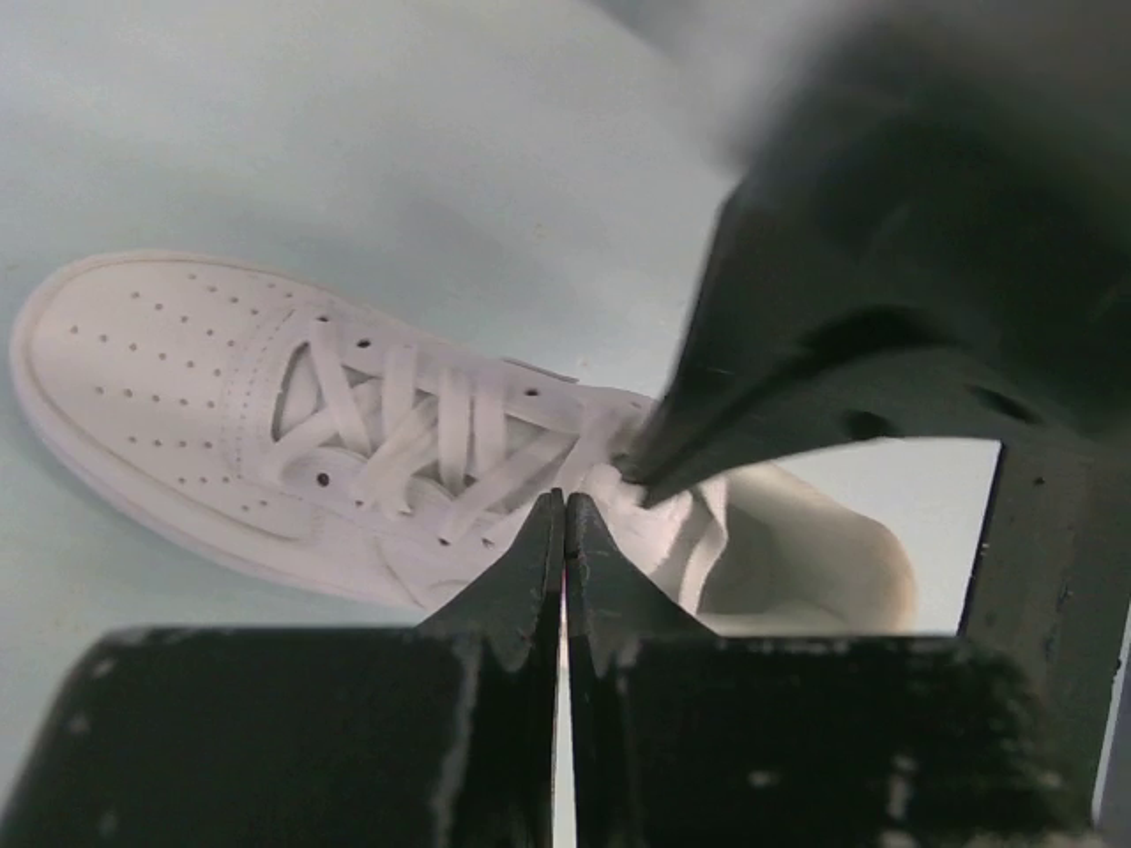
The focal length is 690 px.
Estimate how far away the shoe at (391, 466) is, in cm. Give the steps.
Physical size: about 21.3 cm
Opposite edges: (13, 338), (707, 574)
Size in the image = sqrt((707 - 13)^2 + (574 - 338)^2) = 733 px
Depth = focal length * physical size / size in the image = 690 * 21.3 / 733 = 20.1 cm
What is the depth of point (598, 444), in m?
0.183
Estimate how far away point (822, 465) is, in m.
0.341
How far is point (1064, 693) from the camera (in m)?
0.388
